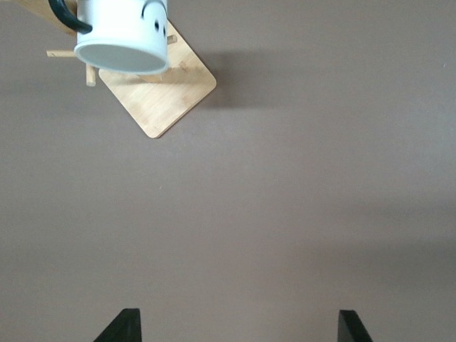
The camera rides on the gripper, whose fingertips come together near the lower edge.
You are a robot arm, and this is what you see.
- sideways and vertical correction to aim the gripper at the cup @ x=120, y=24?
[A] left by 123 millimeters; down by 216 millimeters
[B] left by 123 millimeters; up by 216 millimeters
[C] right by 123 millimeters; up by 216 millimeters
[D] right by 123 millimeters; down by 216 millimeters
- B
- What advance is still needed to bring the fingertips level with the cup @ x=120, y=24?
[A] 434 millimeters
[B] 690 millimeters
[C] 273 millimeters
[D] 172 millimeters
- D
